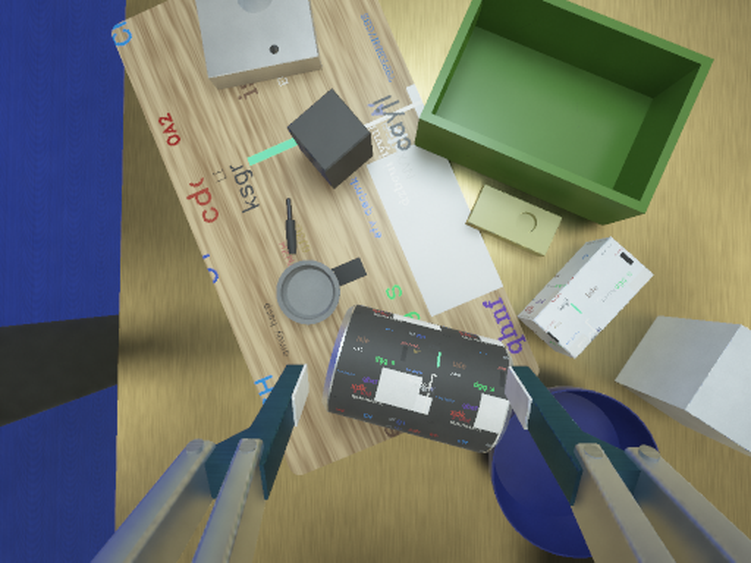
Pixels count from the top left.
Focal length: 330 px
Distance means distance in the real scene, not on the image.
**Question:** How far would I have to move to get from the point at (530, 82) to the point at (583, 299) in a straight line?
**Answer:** 6.9 in.

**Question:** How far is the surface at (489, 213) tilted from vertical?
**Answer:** 90°.

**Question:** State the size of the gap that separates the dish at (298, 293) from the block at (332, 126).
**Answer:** 2.4 in.

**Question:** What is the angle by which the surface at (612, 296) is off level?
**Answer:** 0°.

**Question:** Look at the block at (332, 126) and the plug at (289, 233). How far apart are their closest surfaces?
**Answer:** 1.2 in.

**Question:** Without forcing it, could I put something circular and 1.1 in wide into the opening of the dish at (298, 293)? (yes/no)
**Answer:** Yes.

